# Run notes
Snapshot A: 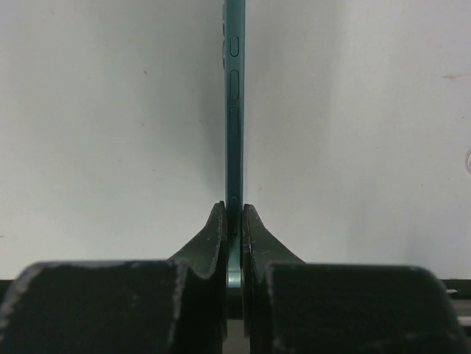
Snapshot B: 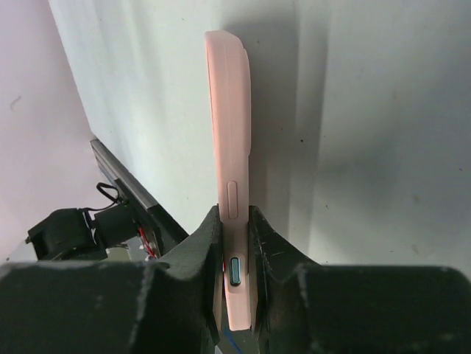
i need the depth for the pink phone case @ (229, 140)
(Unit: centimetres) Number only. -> 10.4
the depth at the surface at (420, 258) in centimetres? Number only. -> 10.2
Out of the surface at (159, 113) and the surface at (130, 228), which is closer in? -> surface at (159, 113)
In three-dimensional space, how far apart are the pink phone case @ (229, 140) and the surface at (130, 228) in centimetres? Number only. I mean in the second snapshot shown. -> 42.5
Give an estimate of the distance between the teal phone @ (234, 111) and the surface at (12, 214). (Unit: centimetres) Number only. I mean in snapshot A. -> 21.0
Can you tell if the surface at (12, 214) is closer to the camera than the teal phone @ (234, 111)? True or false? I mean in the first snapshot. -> False.
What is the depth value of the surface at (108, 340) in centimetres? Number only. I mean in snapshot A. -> 2.9
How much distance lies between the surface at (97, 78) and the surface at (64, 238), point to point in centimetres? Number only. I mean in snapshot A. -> 13.1
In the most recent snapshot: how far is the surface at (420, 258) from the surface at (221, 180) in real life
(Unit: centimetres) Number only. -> 7.8
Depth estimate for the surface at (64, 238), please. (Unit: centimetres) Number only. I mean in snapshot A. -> 22.9
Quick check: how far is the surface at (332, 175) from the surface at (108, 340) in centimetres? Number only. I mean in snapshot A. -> 19.6
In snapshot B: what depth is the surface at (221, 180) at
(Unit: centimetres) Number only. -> 11.2
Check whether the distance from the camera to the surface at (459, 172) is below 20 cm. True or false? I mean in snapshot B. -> True.
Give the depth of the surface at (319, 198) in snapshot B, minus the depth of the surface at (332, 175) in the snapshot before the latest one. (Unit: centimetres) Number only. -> -7.3
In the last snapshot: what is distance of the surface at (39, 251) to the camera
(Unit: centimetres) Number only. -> 41.5
